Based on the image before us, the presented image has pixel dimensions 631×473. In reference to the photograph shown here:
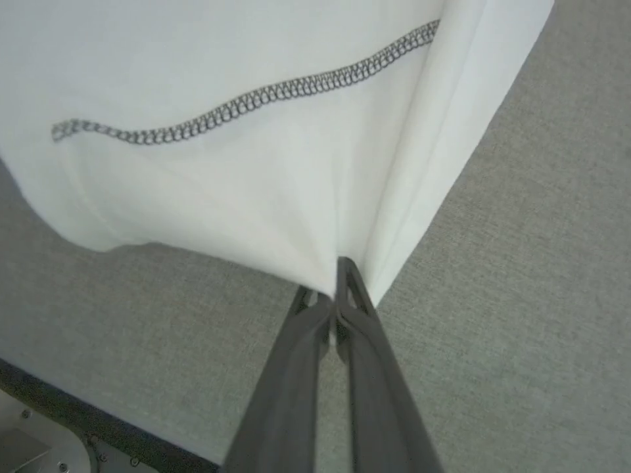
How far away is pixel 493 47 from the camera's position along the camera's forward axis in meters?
0.142

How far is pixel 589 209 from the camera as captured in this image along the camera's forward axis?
0.473 feet

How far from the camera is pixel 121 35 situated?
142 mm

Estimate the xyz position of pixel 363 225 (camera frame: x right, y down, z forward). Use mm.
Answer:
(19, -5, 128)

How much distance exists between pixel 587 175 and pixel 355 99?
0.378ft

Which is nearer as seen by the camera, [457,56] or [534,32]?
[457,56]

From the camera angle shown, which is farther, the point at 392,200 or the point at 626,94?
the point at 626,94

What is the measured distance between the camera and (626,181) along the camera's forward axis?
146 millimetres

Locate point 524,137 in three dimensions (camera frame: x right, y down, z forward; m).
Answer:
(0.098, -0.046, 0.148)

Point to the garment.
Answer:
[228,198]

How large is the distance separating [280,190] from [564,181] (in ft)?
0.431

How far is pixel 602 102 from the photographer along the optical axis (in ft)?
0.493

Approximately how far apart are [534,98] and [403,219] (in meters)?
0.095

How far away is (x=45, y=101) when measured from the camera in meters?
0.140

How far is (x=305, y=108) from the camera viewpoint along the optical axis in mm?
135

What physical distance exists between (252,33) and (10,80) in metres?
0.111

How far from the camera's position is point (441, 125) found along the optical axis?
0.440ft
